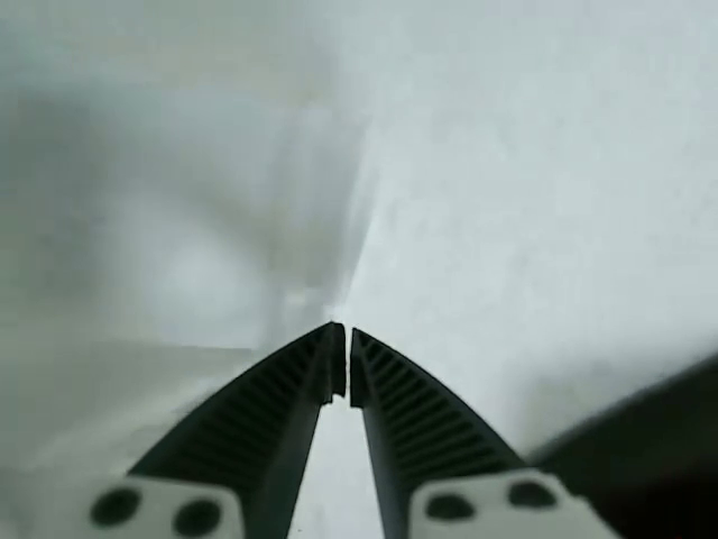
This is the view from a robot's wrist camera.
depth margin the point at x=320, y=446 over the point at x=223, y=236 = 3.8 centimetres
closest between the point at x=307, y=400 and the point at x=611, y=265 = The point at x=307, y=400
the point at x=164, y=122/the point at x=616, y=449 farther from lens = The point at x=616, y=449
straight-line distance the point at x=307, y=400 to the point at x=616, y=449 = 12.9 centimetres
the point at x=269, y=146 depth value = 14.8 centimetres
